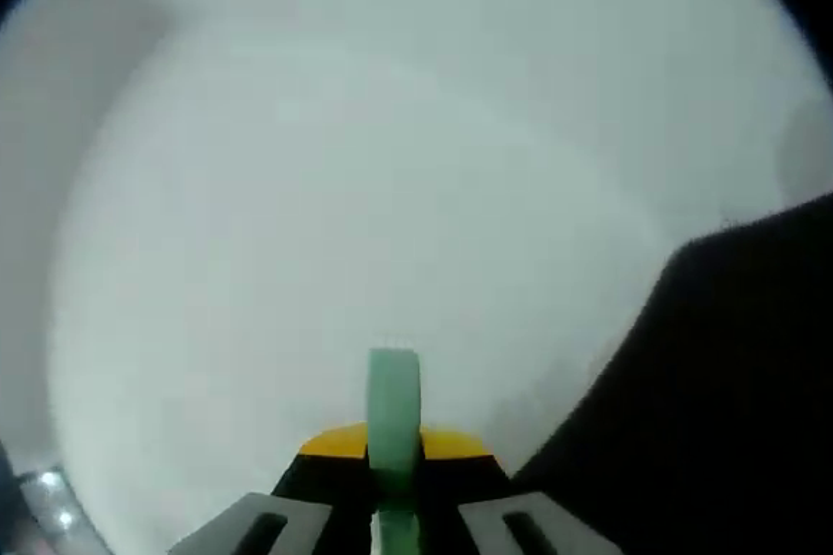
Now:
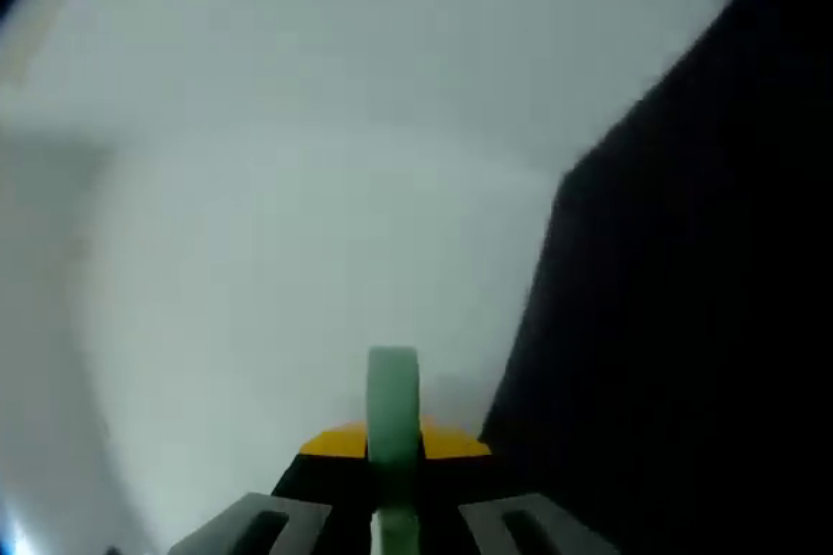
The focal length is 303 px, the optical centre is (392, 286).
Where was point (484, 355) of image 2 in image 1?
[533, 416]
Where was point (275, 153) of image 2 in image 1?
[370, 72]
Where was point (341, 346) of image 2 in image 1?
[356, 339]
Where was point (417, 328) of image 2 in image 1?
[469, 354]
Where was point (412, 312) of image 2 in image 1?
[473, 332]
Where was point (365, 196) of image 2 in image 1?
[469, 162]
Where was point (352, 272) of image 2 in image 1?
[415, 248]
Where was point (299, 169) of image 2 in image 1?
[394, 99]
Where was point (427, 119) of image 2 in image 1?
[594, 105]
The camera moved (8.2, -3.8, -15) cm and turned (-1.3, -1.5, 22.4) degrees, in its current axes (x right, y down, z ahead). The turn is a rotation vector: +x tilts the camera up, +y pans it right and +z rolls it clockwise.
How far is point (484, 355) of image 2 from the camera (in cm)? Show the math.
Match in image 1: (533, 416)
Lens distortion: too large to triangulate
Depth ≈ 47.5 cm
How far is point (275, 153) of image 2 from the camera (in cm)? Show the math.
Match in image 1: (370, 72)
Lens distortion: too large to triangulate
Depth ≈ 52.3 cm
